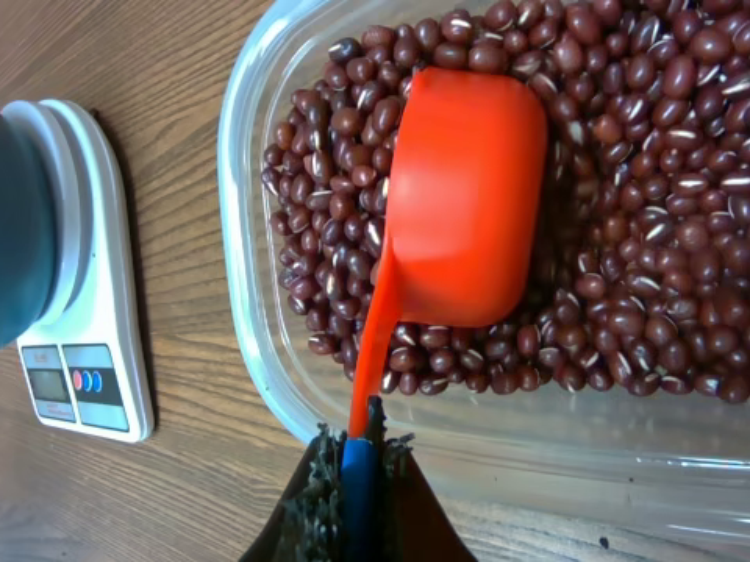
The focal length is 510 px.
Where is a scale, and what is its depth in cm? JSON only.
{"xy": [82, 344], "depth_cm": 31.3}
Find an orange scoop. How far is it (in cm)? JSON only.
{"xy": [474, 135], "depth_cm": 10.2}
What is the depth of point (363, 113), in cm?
12.4
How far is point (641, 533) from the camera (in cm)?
14.8
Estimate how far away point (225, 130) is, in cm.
13.4
